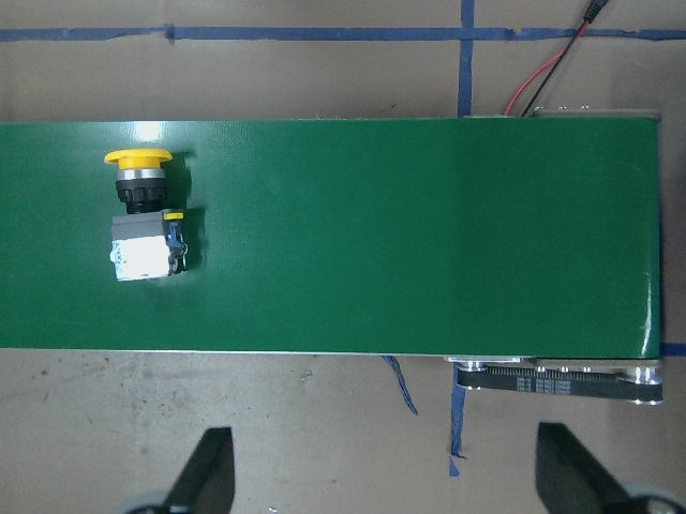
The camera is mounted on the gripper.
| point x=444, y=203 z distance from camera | 317 mm |
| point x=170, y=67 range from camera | 400 mm |
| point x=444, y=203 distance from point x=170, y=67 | 249 mm |
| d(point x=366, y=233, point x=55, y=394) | 289 mm |
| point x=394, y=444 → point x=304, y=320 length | 140 mm |
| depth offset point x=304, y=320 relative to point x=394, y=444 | -66 mm |
